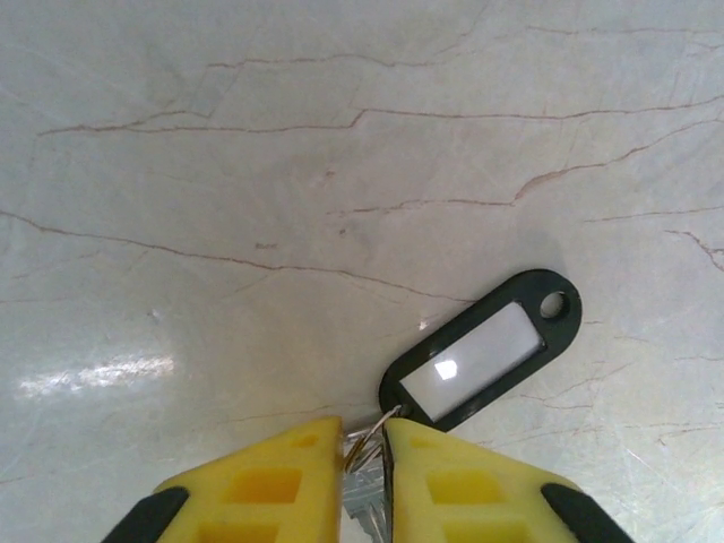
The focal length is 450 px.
<question>What is the distance between the point at (134, 326) and the keys at pixel (362, 490), measured point to point (cm)? Leave out the unit.</question>
<answer>6</answer>
<question>What's the distance from my viewpoint to the black tag at pixel (481, 356) (cm)? Leave out the unit.</question>
<answer>10</answer>
<question>Would you say the counter at pixel (341, 170) sits under 20cm away from the camera?</question>
<answer>yep</answer>
<question>How far away from the viewer does the point at (52, 406) sit (cm)? Leave out the unit.</question>
<answer>8</answer>
<question>Estimate the distance between the camera and the keys at pixel (362, 490). Use cm. Leave out the unit.</question>
<answer>10</answer>
<question>What's the range from the camera to the point at (518, 45) (cm)? Leave out the unit.</question>
<answer>8</answer>
